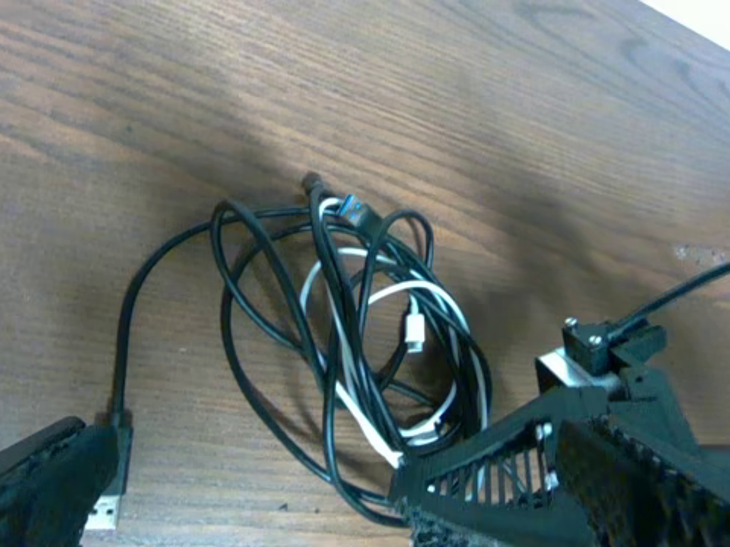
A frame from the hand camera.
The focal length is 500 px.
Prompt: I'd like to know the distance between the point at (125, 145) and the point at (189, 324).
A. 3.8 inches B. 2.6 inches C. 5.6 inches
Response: A. 3.8 inches

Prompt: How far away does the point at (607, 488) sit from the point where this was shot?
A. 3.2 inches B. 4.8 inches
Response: A. 3.2 inches

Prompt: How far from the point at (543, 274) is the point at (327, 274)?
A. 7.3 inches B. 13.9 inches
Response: A. 7.3 inches

